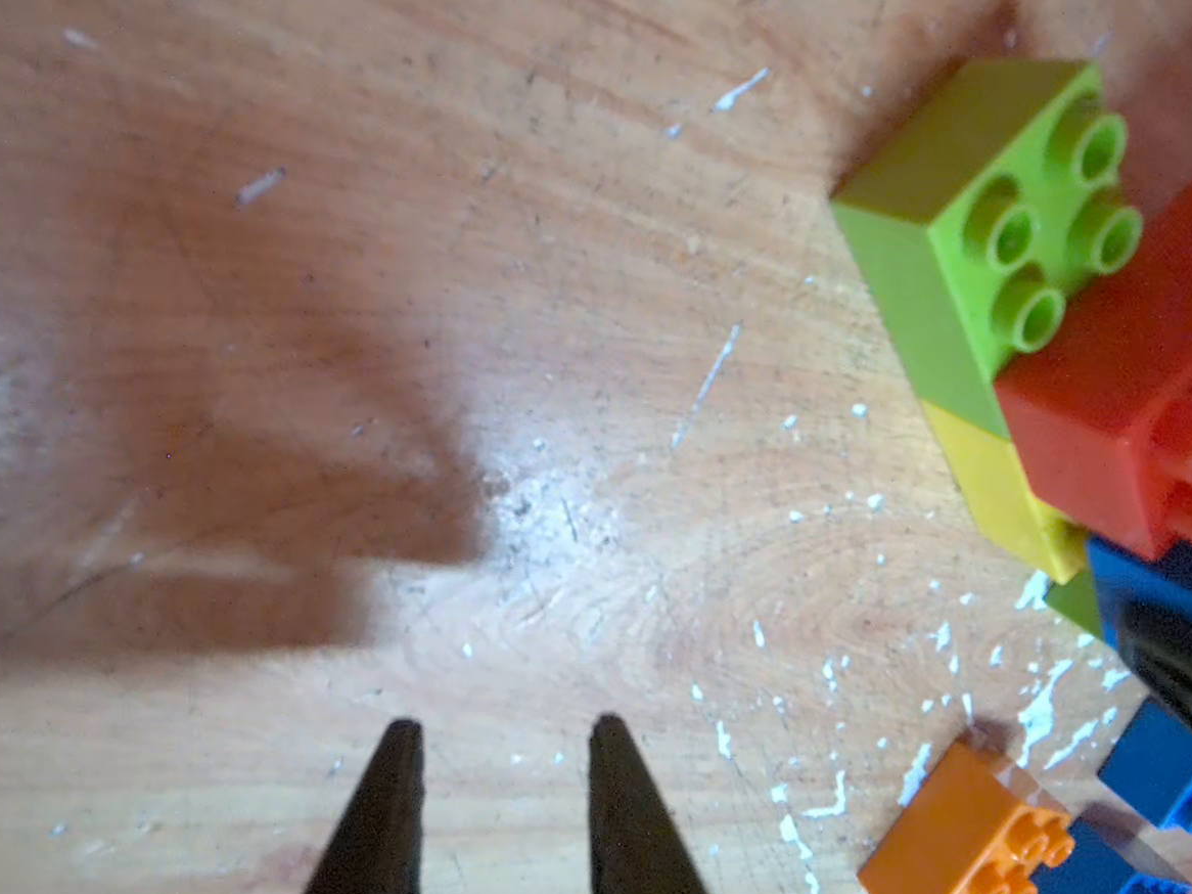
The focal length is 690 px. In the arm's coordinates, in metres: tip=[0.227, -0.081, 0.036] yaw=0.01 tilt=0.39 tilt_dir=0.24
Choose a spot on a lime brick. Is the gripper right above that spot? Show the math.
Lime brick: at (988, 216)
Spot straight below the gripper: (452, 639)
Offset right in the picture ~ 0.075 m
Offset up in the picture ~ 0.064 m
Picture right, in the arm's axes = (cos(yaw), sin(yaw)) = (cos(0.01), sin(0.01)) = (1.000, 0.010)
Picture up, in the arm's axes = (-sin(yaw), cos(yaw)) = (-0.010, 1.000)
Move = offset right * picture right + offset up * picture up = 0.075 * (1.000, 0.010) + 0.064 * (-0.010, 1.000) = (0.074, 0.065) m
Goal = tip + move = (0.227, -0.081) + (0.074, 0.065) = (0.301, -0.016) m
Length of the move = sqrt(0.074**2 + 0.065**2) = 0.098 m
Lined up (within 0.02 m)? 0.098 >= 0.02, so no
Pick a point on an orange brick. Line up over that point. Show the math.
Orange brick: at (980, 830)
Spot straight below the gripper: (452, 639)
Offset right in the picture ~ 0.134 m
Offset up in the picture ~ -0.089 m
Picture right, in the arm's axes = (cos(yaw), sin(yaw)) = (cos(0.01), sin(0.01)) = (1.000, 0.010)
Picture up, in the arm's axes = (-sin(yaw), cos(yaw)) = (-0.010, 1.000)
Move = offset right * picture right + offset up * picture up = 0.134 * (1.000, 0.010) + (-0.089) * (-0.010, 1.000) = (0.135, -0.088) m
Goal = tip + move = (0.227, -0.081) + (0.135, -0.088) = (0.362, -0.169) m
Length of the move = sqrt(0.135**2 + (-0.088)**2) = 0.161 m
Lined up to begin with (within 0.02 m)? 0.161 >= 0.02, so no
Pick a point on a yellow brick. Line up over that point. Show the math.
Yellow brick: at (1015, 519)
Spot straight below the gripper: (452, 639)
Offset right in the picture ~ 0.115 m
Offset up in the picture ~ 0.003 m
Picture right, in the arm's axes = (cos(yaw), sin(yaw)) = (cos(0.01), sin(0.01)) = (1.000, 0.010)
Picture up, in the arm's axes = (-sin(yaw), cos(yaw)) = (-0.010, 1.000)
Move = offset right * picture right + offset up * picture up = 0.115 * (1.000, 0.010) + 0.003 * (-0.010, 1.000) = (0.115, 0.004) m
Goal = tip + move = (0.227, -0.081) + (0.115, 0.004) = (0.342, -0.077) m
Length of the move = sqrt(0.115**2 + 0.004**2) = 0.115 m
Lined up to begin with (within 0.02 m)? 0.115 >= 0.02, so no
